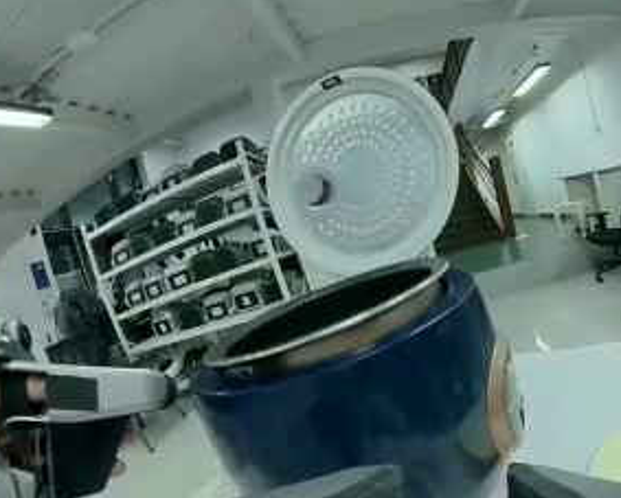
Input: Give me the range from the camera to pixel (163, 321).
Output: 341.9 cm
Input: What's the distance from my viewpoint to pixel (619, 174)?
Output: 240.6 cm
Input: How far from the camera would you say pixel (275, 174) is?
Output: 49.3 cm
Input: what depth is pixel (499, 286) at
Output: 291.4 cm
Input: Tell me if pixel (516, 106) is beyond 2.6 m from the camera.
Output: Yes
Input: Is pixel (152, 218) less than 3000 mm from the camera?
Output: No
